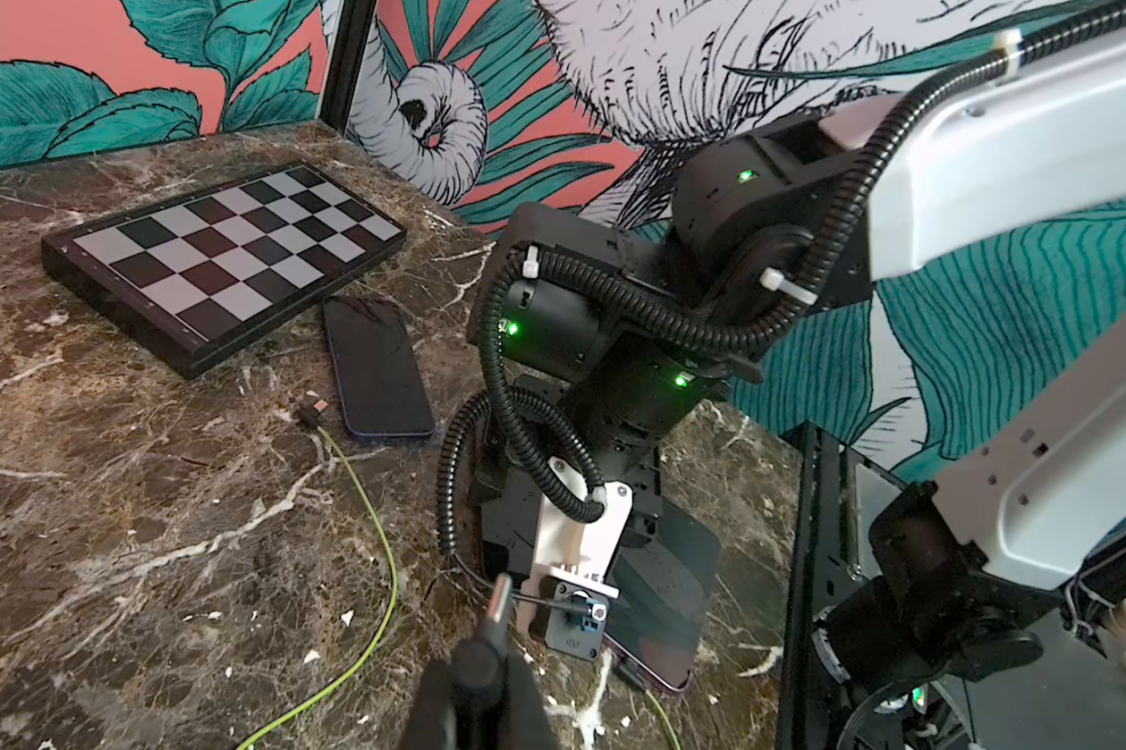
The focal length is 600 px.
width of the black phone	3 inches
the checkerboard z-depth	18 inches
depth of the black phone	19 inches
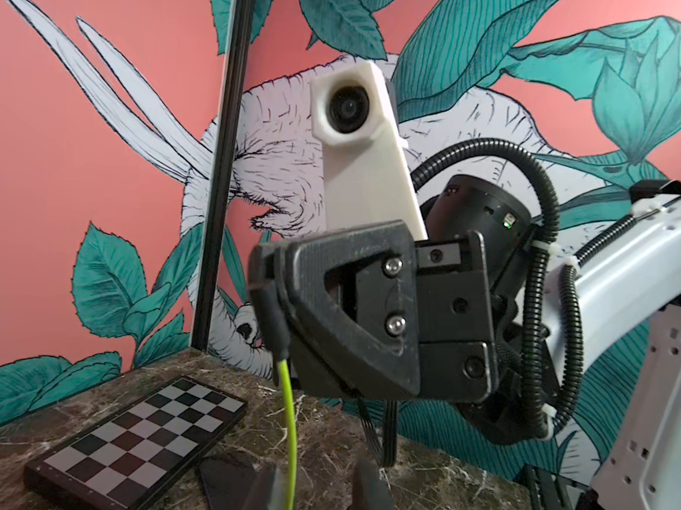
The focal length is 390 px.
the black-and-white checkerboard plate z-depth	18 inches
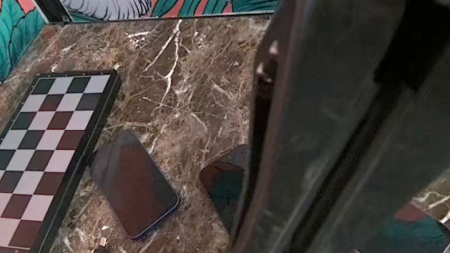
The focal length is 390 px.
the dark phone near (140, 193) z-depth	18 inches
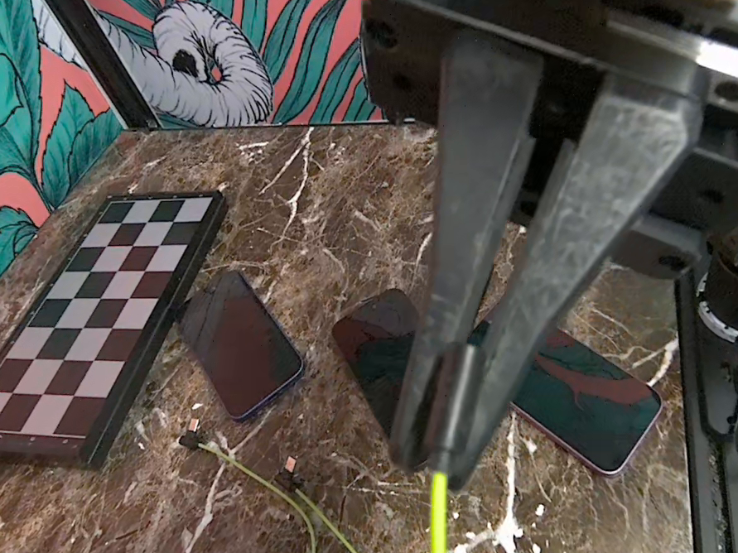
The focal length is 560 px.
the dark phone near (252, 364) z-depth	19 inches
